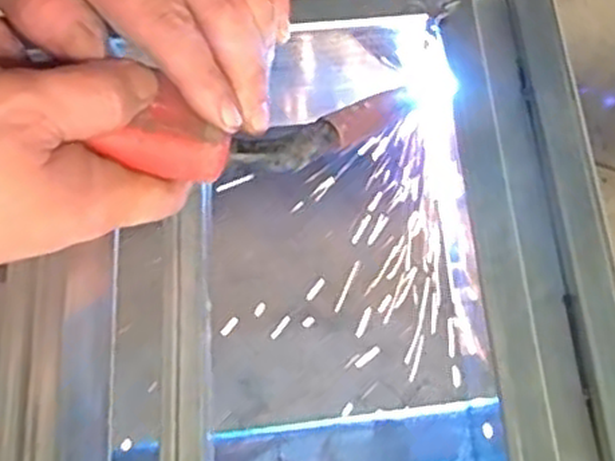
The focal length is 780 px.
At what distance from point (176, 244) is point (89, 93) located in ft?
0.33

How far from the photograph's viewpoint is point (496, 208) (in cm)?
31.9

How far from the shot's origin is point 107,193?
0.995 ft

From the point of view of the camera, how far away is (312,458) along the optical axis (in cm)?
39.4

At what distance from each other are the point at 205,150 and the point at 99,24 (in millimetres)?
63

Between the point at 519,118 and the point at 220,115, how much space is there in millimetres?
136

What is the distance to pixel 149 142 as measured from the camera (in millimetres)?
318

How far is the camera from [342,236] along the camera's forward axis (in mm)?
1119

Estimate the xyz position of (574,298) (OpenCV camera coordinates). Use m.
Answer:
(0.113, 0.029, 0.322)

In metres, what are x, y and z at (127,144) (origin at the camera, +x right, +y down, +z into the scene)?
(-0.069, -0.035, 0.316)

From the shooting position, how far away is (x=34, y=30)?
31.1 cm

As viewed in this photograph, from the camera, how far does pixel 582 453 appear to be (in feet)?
1.01

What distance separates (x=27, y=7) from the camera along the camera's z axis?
31.1cm

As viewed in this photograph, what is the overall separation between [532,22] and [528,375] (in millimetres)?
162

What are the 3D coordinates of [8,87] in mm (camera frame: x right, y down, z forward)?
(-98, -48, 273)

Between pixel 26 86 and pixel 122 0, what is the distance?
5.5cm

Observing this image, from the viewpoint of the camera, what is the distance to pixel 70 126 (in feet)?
0.94
